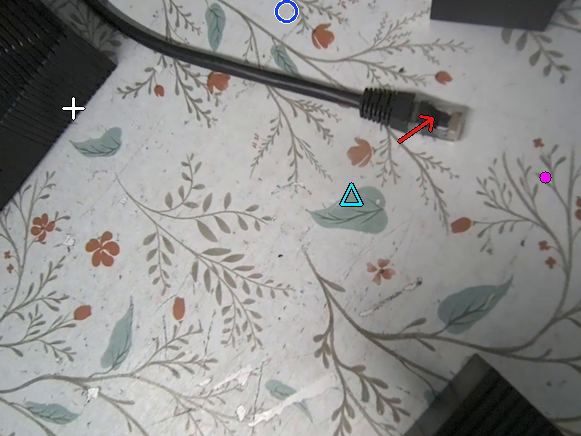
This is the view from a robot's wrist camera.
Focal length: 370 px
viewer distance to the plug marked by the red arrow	15.4 cm
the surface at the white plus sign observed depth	20.7 cm
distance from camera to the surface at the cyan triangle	16.4 cm
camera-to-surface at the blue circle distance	18.9 cm
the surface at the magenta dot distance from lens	14.3 cm
